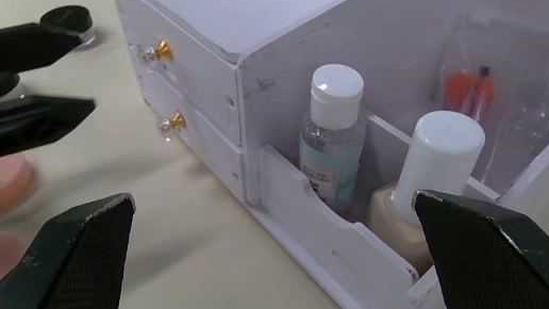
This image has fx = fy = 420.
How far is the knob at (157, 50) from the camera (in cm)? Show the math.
Real size ≈ 1.8 cm
Edge pixels: (144, 52), (171, 49)
Size in the image = √((171 − 144)² + (52 − 49)²) = 27 px
Distance from the camera = focal length × real size ÷ size in the image = 420 × 1.8 ÷ 27 = 28.0 cm
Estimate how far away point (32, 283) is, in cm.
6.2
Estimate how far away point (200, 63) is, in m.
0.228
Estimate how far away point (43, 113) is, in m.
0.214
